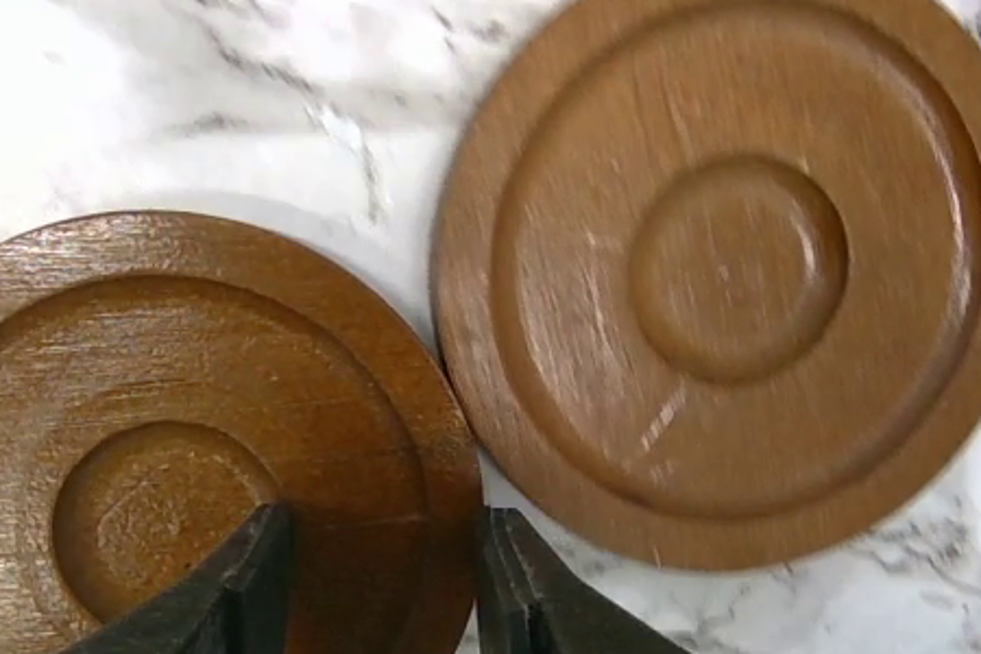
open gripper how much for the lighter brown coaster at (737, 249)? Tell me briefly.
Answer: It's about 4.3 inches across.
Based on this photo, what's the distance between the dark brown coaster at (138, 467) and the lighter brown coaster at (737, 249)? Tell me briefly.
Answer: It comes to 4.4 inches.
